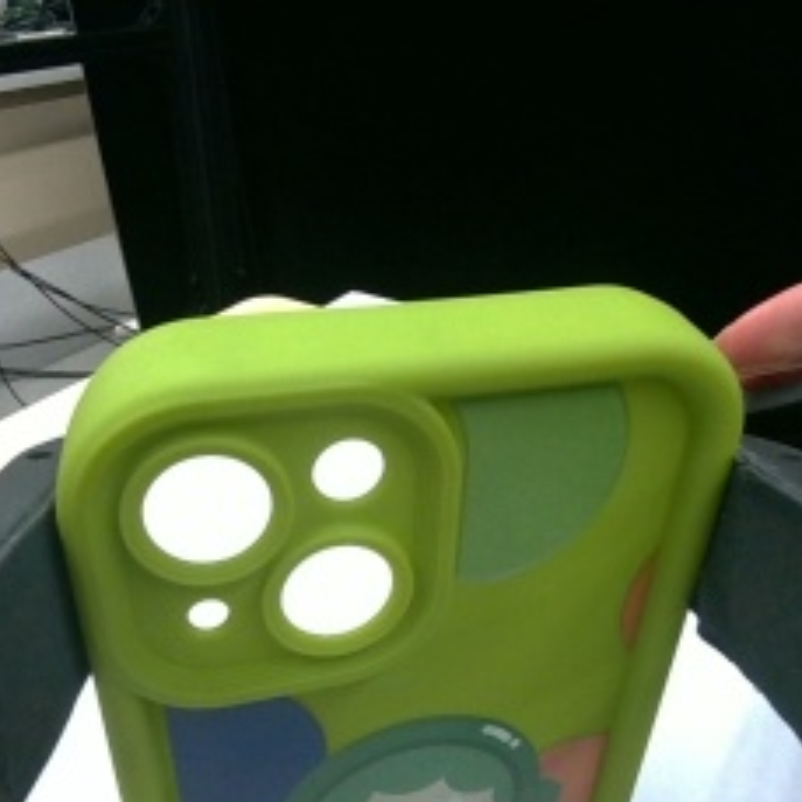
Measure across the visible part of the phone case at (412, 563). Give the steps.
Real size ≈ 7.3 cm
Endpoints: (71, 563), (698, 563)
Apparent size = 698 - 71 = 627 px
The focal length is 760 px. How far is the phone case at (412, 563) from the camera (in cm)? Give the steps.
Distance from the camera = focal length × real size / apparent size = 760 × 7.3 / 627 = 8.8 cm
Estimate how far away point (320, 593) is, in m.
0.086
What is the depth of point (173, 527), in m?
0.080
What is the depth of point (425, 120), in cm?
110.3
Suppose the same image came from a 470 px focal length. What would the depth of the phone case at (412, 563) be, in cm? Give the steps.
Distance from the camera = focal length × real size / apparent size = 470 × 7.3 / 627 = 5.5 cm
